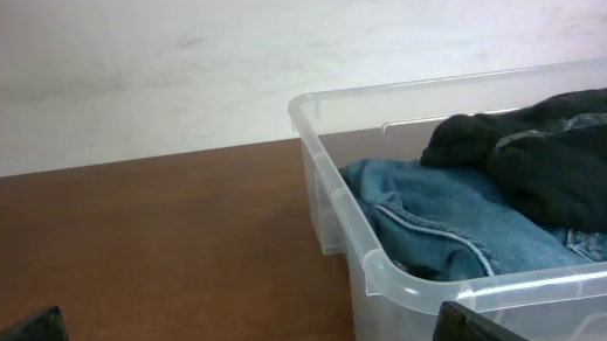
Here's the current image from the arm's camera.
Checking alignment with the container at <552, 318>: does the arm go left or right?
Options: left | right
right
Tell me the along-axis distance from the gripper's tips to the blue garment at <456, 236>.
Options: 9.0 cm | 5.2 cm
9.0 cm
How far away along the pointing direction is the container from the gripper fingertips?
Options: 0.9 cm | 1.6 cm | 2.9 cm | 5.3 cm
5.3 cm
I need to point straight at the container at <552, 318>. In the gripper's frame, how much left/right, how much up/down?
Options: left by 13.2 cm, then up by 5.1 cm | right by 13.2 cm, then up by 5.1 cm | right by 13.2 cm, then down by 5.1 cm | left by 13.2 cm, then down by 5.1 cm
right by 13.2 cm, then down by 5.1 cm
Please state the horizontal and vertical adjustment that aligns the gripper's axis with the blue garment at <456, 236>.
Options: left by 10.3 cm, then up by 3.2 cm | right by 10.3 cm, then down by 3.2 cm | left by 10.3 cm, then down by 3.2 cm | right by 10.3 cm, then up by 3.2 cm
right by 10.3 cm, then down by 3.2 cm
